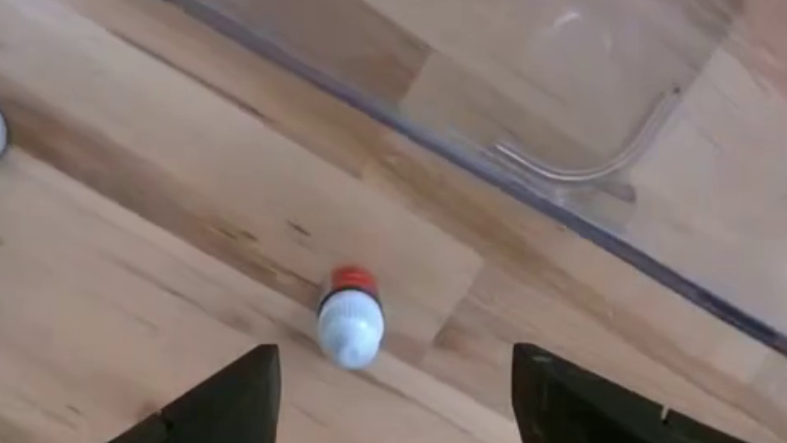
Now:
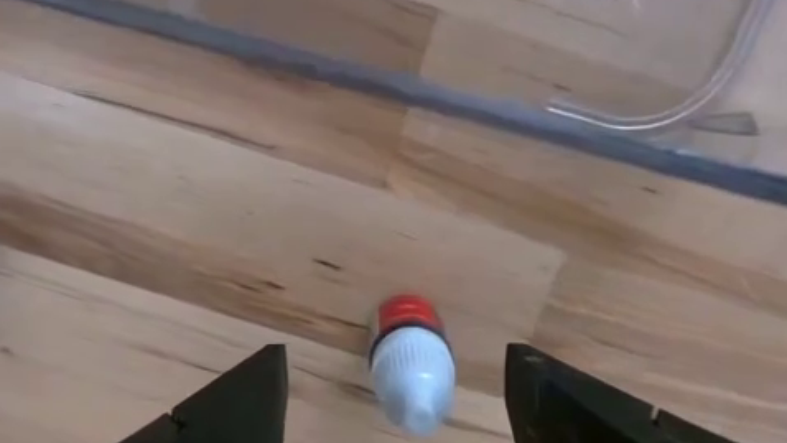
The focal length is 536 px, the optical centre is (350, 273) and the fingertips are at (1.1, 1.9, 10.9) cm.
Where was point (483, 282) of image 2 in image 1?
[418, 269]
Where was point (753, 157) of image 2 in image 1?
[629, 219]
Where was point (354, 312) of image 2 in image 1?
[311, 271]
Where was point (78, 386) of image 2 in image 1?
[59, 287]
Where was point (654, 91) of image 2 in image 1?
[576, 152]
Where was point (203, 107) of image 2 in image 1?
[220, 72]
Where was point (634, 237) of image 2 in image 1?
[538, 259]
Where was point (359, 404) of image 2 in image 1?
[298, 348]
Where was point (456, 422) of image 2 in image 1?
[371, 377]
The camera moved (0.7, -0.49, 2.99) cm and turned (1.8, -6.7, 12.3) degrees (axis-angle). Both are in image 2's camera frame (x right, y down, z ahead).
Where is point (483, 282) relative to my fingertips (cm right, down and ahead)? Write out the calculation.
In image 1: (418, 269)
Lens distortion: small, but the parallax is too slight for a reliable depth
Estimated depth ≈ 13.8 cm
Right of the camera = (x - centre x) * depth / focal length = (483 - 350) * 13.8 / 536 = 3.4 cm
Down from the camera = (y - centre y) * depth / focal length = (282 - 273) * 13.8 / 536 = 0.2 cm
Offset = (right, down, depth) - fingertips = (3.4, 0.2, 13.8) - (1.1, 1.9, 10.9) = (2.3, -1.7, 2.9) cm
Between the fingers? no
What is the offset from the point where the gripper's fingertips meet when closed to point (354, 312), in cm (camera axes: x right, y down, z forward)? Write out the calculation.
In image 1: (311, 271)
Lens distortion: small
Corrected for the turn = (311, 271) rotated by (-1.8, 6.7, -12.3) degrees = (376, 289)
Shift in y = 289 - 312 = -23 px
Pixels from centre = 289 - 273 = 16 px
Depth = (focal length * move down - pixels from centre * move ahead) / shift = (536 * (-0.49) - 16 * 2.99) / (-23) = (-262.64 - 47.84) / (-23) = -310.48 / (-23) = 13.5 cm
Right of the camera = (x - centre x) * depth / focal length = (354 - 350) * 13.5 / 536 = 0.1 cm
Down from the camera = (y - centre y) * depth / focal length = (312 - 273) * 13.5 / 536 = 1.0 cm
Offset = (right, down, depth) - fingertips = (0.1, 1.0, 13.5) - (1.1, 1.9, 10.9) = (-1.0, -0.9, 2.6) cm
Between the fingers? no
